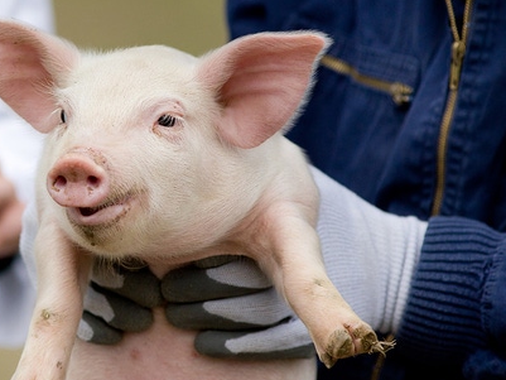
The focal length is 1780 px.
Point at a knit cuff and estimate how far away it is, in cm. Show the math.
Pixel: (448, 292)
Endpoints: (430, 362), (467, 220)
Size in pixels = sqrt((467 - 430)**2 + (362 - 220)**2) = 147 px
Real size ~ 8.9 cm
Depth = focal length * real size / size in pixels = 1780 * 8.9 / 147 = 107.8 cm
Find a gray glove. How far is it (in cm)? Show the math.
Pixel: (256, 306)
Endpoints: (80, 336), (420, 248)
Size in pixels = sqrt((420 - 80)**2 + (336 - 248)**2) = 351 px
Real size ~ 21.2 cm
Depth = focal length * real size / size in pixels = 1780 * 21.2 / 351 = 107.5 cm
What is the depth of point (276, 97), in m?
1.017
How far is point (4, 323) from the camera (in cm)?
158.2
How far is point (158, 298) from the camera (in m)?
1.062
